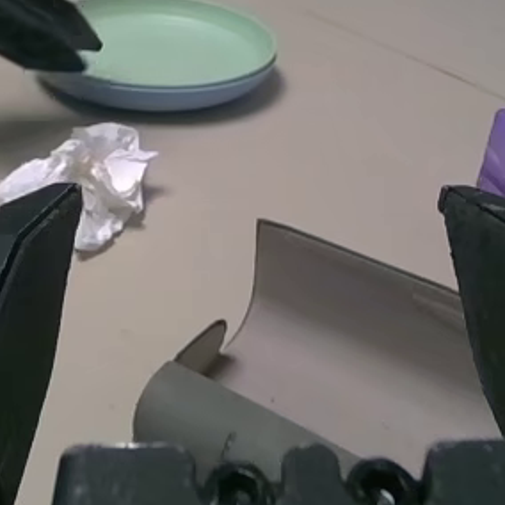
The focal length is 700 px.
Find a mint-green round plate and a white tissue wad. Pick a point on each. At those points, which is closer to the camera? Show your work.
Mint-green round plate: pixel (178, 52), depth ≈ 55.7 cm
White tissue wad: pixel (102, 157), depth ≈ 37.4 cm
Depths: 37.4 < 55.7
Answer: white tissue wad
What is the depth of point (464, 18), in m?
0.756
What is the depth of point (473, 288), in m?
0.110
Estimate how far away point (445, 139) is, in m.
0.474
